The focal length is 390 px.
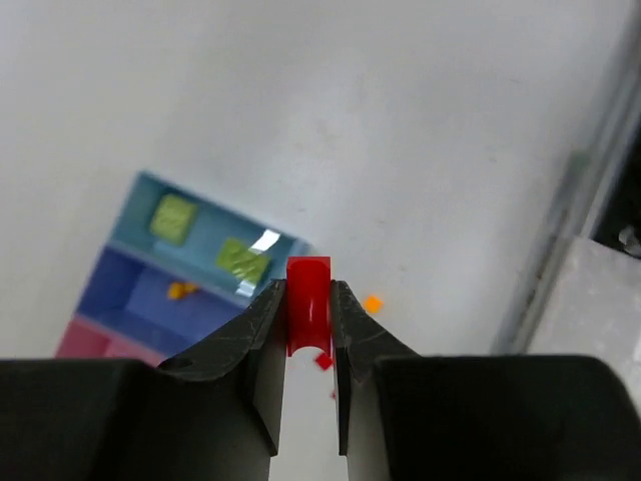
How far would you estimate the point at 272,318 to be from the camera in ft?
0.339

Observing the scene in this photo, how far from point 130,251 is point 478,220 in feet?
1.127

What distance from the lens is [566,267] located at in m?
0.401

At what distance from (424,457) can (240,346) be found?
61mm

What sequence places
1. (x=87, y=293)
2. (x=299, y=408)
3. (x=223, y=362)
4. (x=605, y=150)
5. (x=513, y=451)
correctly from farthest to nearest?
(x=605, y=150) > (x=87, y=293) > (x=299, y=408) > (x=223, y=362) > (x=513, y=451)

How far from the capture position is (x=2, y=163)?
443 millimetres

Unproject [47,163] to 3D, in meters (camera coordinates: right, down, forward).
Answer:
(-0.313, -0.093, 0.440)

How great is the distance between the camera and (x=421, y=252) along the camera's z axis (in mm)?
411

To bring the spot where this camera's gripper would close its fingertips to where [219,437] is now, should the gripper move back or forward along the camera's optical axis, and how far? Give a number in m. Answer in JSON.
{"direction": "back", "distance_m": 0.099}

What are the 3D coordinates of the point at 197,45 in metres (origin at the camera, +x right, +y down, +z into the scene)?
(-0.141, -0.225, 0.437)

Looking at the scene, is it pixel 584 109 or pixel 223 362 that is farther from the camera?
pixel 584 109

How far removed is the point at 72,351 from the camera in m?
0.374

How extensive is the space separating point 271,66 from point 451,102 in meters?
0.199

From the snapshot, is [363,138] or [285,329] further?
[363,138]

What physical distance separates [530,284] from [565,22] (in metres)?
0.283

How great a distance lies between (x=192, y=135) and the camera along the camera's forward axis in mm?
432

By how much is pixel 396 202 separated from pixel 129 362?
15.60 inches

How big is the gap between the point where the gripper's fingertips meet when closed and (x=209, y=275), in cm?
27.7

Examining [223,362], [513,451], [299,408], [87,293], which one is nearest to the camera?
[513,451]

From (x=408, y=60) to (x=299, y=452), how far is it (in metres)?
0.431

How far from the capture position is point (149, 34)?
44.1 cm

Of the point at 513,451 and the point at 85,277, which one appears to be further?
the point at 85,277

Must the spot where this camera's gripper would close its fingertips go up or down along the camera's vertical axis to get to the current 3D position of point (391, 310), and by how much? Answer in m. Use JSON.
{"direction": "down", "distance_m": 0.051}

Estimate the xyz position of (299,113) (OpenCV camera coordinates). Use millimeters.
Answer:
(-26, -144, 426)

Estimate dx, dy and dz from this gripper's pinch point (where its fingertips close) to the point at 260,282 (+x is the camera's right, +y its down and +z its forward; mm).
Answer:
(-59, 21, 255)

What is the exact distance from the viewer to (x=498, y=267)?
406 millimetres

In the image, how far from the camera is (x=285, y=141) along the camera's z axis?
1.395 ft
